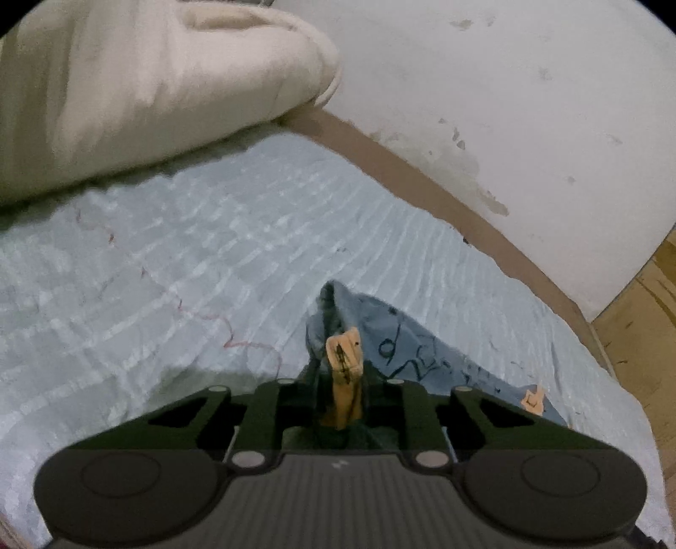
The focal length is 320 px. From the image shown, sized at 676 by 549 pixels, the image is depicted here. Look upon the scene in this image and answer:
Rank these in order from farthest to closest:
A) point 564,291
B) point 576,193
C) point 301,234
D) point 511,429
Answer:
point 564,291 → point 576,193 → point 301,234 → point 511,429

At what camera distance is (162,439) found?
6.1 centimetres

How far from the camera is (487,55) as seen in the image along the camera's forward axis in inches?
36.24

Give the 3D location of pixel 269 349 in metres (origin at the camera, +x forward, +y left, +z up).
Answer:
(0.184, 0.043, -0.033)

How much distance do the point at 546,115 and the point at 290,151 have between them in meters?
1.191

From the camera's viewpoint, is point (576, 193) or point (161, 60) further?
point (576, 193)

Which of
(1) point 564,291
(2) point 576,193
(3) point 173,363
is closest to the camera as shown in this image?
(3) point 173,363

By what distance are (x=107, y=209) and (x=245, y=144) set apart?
10.44 inches

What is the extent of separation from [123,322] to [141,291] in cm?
2.7

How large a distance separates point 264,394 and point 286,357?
90 millimetres

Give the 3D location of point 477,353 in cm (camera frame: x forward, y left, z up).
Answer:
(30.5, -14.4, -6.3)

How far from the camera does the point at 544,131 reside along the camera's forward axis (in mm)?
989

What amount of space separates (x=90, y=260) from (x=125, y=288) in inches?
1.33

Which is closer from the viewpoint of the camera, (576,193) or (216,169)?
(216,169)

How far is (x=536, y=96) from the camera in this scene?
92.7 centimetres

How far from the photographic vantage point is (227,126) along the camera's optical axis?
12.81 inches

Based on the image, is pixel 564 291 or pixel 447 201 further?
pixel 564 291

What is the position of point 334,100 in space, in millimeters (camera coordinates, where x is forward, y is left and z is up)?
(1242, 31, 883)

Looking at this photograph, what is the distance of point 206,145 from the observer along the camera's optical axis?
344mm

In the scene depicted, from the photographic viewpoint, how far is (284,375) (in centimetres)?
17.3

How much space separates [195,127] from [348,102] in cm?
120.6

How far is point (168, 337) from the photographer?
0.502 ft

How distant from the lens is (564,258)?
1.191m
